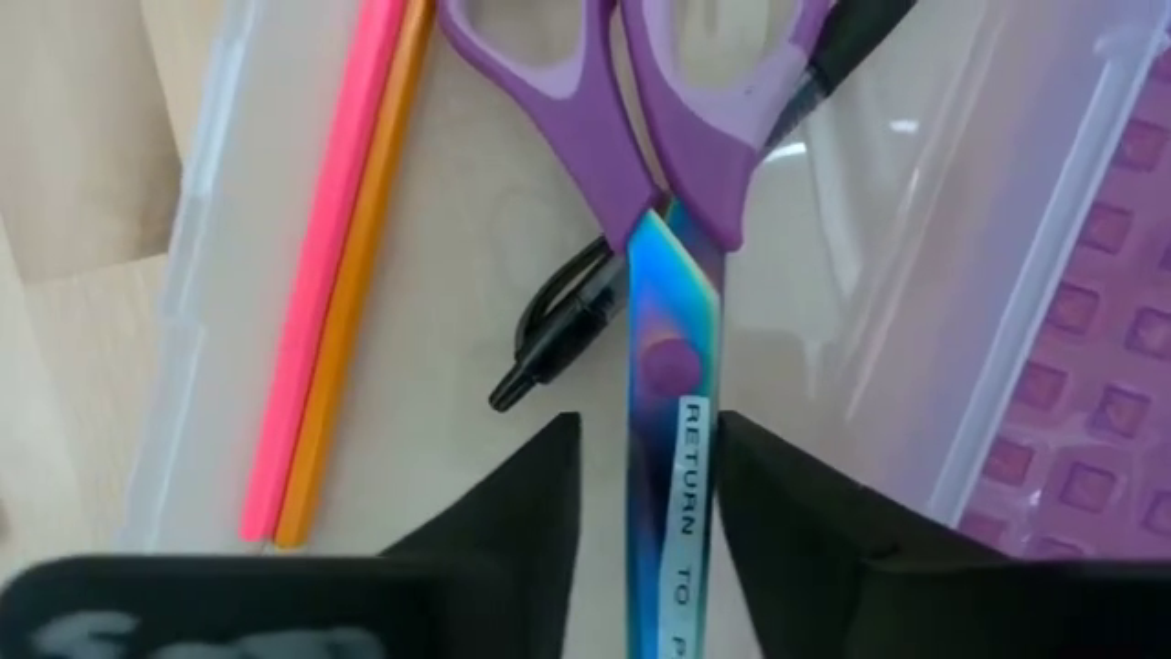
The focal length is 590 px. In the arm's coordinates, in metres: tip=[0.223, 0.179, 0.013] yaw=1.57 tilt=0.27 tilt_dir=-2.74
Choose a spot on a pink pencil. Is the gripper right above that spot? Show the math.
Pink pencil: pixel (339, 240)
Where the gripper would land: (644, 432)
Gap right in the image ≈ -0.066 m
Gap up in the image ≈ 0.035 m
Image right, in the arm's axes = (cos(yaw), sin(yaw)) = (cos(1.57), sin(1.57)) = (0.001, 1.000)
Image up, in the arm's axes = (-sin(yaw), cos(yaw)) = (-1.000, 0.001)
Move = gap right × image right + gap up × image up = -0.066 × (0.001, 1.000) + 0.035 × (-1.000, 0.001) = (-0.035, -0.066) m
Target = tip + move = (0.223, 0.179) + (-0.035, -0.066) = (0.188, 0.113) m
Length of the move = √((-0.035)² + (-0.066)²) = 0.075 m
Lined up (within 0.02 m)? 0.075 ≥ 0.02, so no
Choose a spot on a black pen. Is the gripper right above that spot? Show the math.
Black pen: pixel (569, 330)
Where the gripper would land: (644, 432)
Gap right in the image ≈ -0.015 m
Gap up in the image ≈ 0.017 m
Image right, in the arm's axes = (cos(yaw), sin(yaw)) = (cos(1.57), sin(1.57)) = (0.001, 1.000)
Image up, in the arm's axes = (-sin(yaw), cos(yaw)) = (-1.000, 0.001)
Move = gap right × image right + gap up × image up = -0.015 × (0.001, 1.000) + 0.017 × (-1.000, 0.001) = (-0.017, -0.015) m
Target = tip + move = (0.223, 0.179) + (-0.017, -0.015) = (0.206, 0.164) m
Length of the move = √((-0.017)² + (-0.015)²) = 0.023 m
Lined up (within 0.02 m)? 0.023 ≥ 0.02, so no
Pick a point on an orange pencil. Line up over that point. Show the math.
Orange pencil: pixel (343, 326)
Where the gripper would land: (644, 432)
Gap right in the image ≈ -0.066 m
Gap up in the image ≈ 0.017 m
Image right, in the arm's axes = (cos(yaw), sin(yaw)) = (cos(1.57), sin(1.57)) = (0.001, 1.000)
Image up, in the arm's axes = (-sin(yaw), cos(yaw)) = (-1.000, 0.001)
Move = gap right × image right + gap up × image up = -0.066 × (0.001, 1.000) + 0.017 × (-1.000, 0.001) = (-0.017, -0.066) m
Target = tip + move = (0.223, 0.179) + (-0.017, -0.066) = (0.206, 0.113) m
Length of the move = √((-0.017)² + (-0.066)²) = 0.068 m
Already lined up (within 0.02 m)? 0.068 ≥ 0.02, so no
